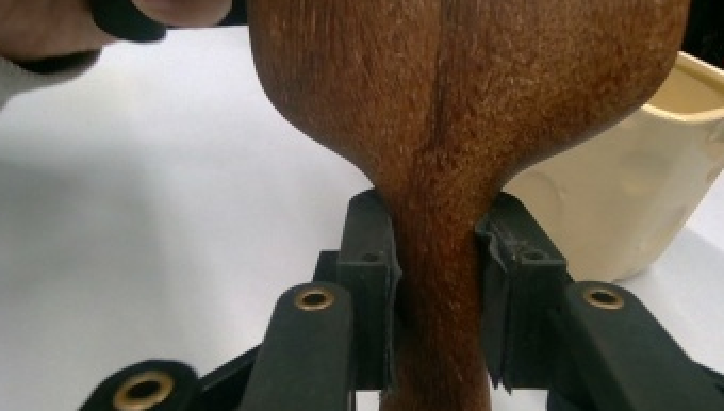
How far does the point at 277,262 lie from the point of view of this shot (inches)?
Somewhere near 9.5 in.
Where in the image do you see the cup, and how far from the camera (in inches)?
633,186, 7.4 in
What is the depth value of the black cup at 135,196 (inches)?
There isn't a black cup in this view.
Give me the range from the camera to the point at 231,94. [inches]
Approximately 14.5 in.
